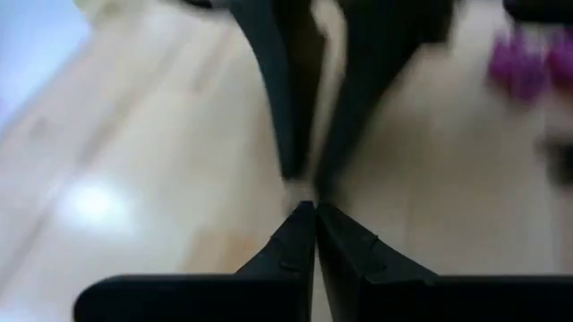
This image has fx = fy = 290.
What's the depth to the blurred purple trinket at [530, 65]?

12.3 centimeters

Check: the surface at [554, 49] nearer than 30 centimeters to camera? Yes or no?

yes

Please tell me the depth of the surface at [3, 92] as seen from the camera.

22.0 centimeters

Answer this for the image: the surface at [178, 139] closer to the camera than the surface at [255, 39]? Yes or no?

no

